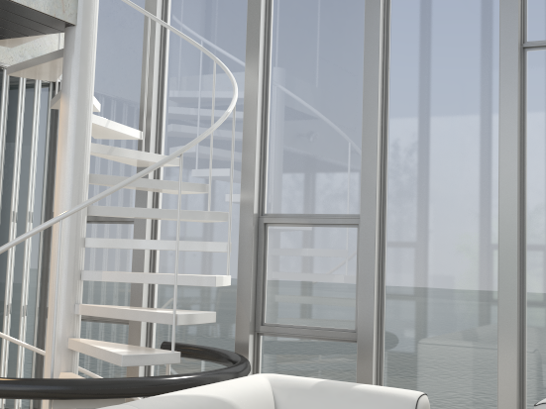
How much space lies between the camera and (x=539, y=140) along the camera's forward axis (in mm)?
5456

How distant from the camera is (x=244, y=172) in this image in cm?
626

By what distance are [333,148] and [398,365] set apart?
1526 mm

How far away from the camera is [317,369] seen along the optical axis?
603 centimetres

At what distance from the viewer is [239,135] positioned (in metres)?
6.43

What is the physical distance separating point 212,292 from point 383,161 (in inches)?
63.0

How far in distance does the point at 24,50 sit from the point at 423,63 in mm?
3070

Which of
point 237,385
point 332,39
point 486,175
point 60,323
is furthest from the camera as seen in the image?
point 332,39

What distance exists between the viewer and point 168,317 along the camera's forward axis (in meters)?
4.75

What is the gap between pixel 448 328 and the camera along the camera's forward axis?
5.64 meters

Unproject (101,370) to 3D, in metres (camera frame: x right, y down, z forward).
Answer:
(-1.32, 1.28, 6.84)

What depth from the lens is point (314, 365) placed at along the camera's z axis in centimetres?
604

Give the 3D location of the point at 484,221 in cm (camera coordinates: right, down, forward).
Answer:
(133, 11, 558)

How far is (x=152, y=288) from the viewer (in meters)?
6.67

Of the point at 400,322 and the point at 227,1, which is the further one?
the point at 227,1

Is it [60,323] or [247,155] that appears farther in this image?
[247,155]

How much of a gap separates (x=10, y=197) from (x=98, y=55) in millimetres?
1351

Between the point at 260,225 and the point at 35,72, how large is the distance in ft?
6.23

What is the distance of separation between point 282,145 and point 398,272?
1.24 m

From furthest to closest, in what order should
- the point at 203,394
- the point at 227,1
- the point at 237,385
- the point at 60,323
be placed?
the point at 227,1 > the point at 60,323 > the point at 237,385 > the point at 203,394

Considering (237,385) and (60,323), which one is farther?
(60,323)

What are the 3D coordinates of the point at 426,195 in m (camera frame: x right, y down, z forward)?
(1.00, -0.06, 5.76)

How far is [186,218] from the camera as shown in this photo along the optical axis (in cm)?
559
